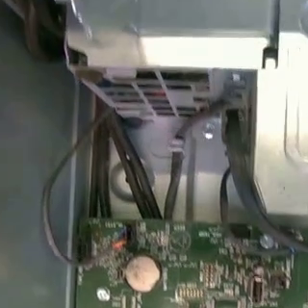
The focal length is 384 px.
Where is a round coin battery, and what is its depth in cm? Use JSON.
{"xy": [142, 272], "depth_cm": 21.7}
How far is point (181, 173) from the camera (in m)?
0.238
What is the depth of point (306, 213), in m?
0.140
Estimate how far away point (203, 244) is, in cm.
22.3
